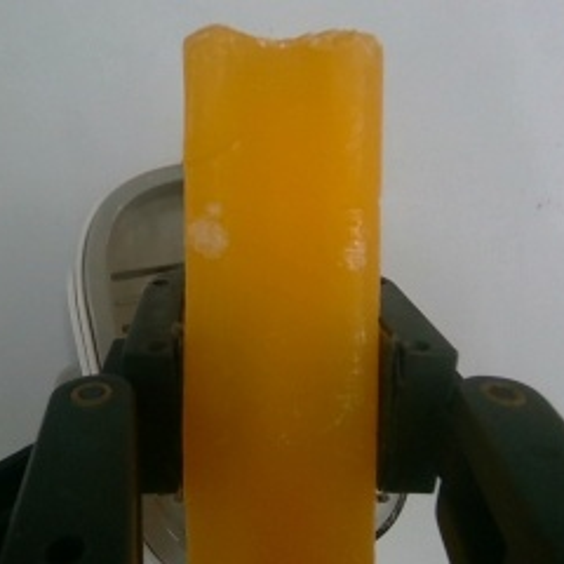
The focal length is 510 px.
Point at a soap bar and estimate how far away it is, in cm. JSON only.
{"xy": [283, 97], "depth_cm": 7.5}
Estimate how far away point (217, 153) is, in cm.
7.6
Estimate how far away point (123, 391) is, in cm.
7.3
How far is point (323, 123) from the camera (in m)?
0.075
